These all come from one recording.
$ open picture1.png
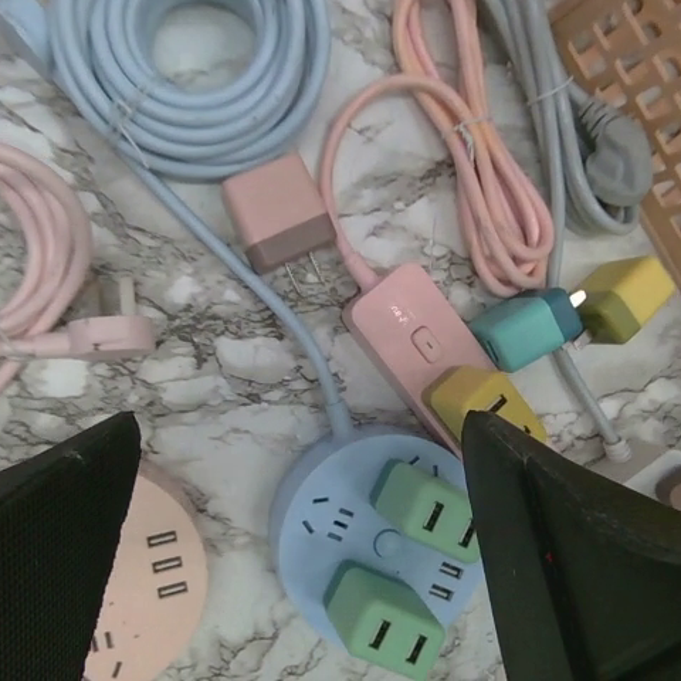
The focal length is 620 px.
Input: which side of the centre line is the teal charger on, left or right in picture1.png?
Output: right
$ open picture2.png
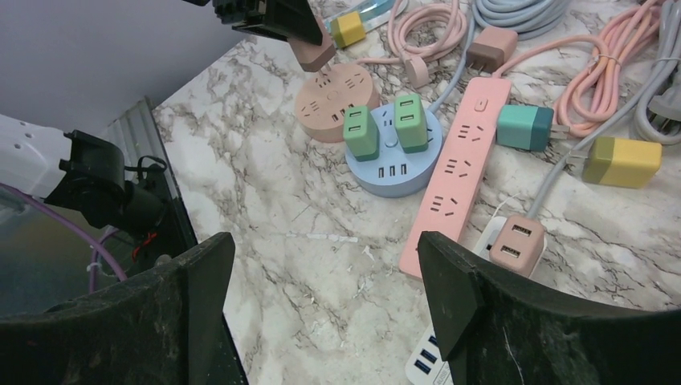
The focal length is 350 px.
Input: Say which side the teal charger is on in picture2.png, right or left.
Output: right
